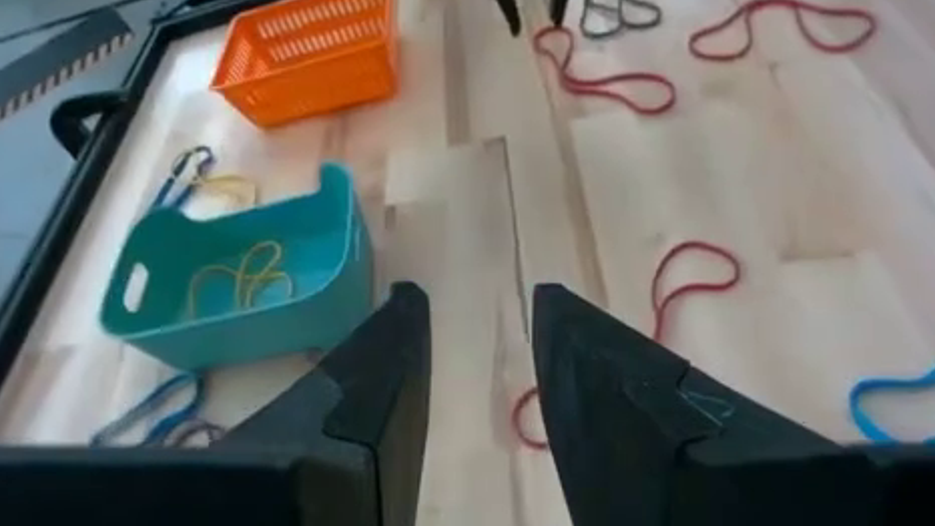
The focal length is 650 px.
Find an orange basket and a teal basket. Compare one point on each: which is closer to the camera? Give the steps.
Orange basket: pixel (289, 73), depth ≈ 50.2 cm
Teal basket: pixel (223, 334), depth ≈ 34.9 cm
Compare the depths: 34.9 < 50.2
Closer: teal basket
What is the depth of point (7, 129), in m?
2.639
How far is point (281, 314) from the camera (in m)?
0.338
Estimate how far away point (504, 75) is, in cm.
50.1
